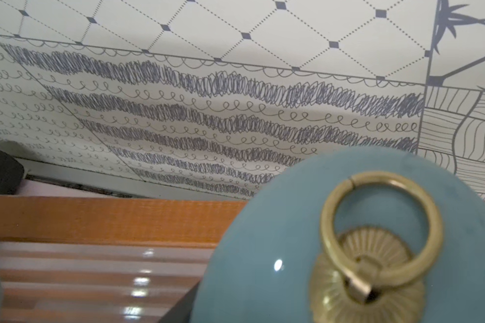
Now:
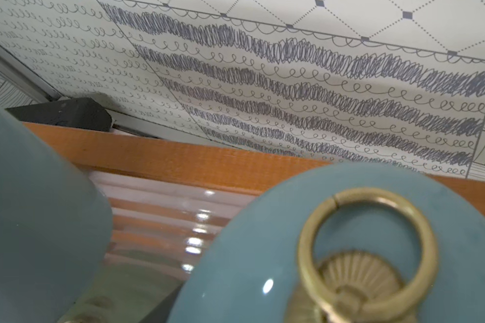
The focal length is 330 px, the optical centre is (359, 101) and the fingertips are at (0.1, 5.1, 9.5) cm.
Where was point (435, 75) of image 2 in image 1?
[368, 99]
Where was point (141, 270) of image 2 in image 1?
out of view
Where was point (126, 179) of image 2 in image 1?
[23, 246]
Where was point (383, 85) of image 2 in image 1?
[319, 112]
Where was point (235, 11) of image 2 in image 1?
[157, 46]
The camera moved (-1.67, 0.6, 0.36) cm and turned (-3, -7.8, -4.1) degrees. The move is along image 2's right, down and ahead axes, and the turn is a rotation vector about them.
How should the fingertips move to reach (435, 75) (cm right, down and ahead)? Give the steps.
In image 1: (368, 99)
Lens distortion: small
Without the rotation = (368, 99) rotated by (3, 7.8, 4.1) degrees = (414, 84)
Parallax in x = 414 - 435 = -21 px
Pixels from centre = 414 - 359 = 55 px
Depth = (focal length * move right - pixels from centre * move ahead) / parallax = (330 * (-1.67) - 55 * 0.36) / (-21) = (-551.1 - 19.8) / (-21) = -570.9 / (-21) = 27.2 cm
Right of the camera ≈ 6.2 cm
Down from the camera ≈ -2.0 cm
From the fingertips = (right, down, depth) - fingertips = (6.2, -2.0, 27.2) - (0.1, 5.1, 9.5) = (6.1, -7.1, 17.7) cm
Would closing now pinch that exact spot? no
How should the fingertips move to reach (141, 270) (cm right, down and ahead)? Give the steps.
In image 1: out of view, so can't triangulate
Depth ≈ 15.3 cm
Right of the camera ≈ -10.1 cm
Down from the camera ≈ 7.3 cm
From the fingertips = (right, down, depth) - fingertips = (-10.1, 7.3, 15.3) - (0.1, 5.1, 9.5) = (-10.2, 2.2, 5.8) cm
Would closing now pinch that exact spot? no
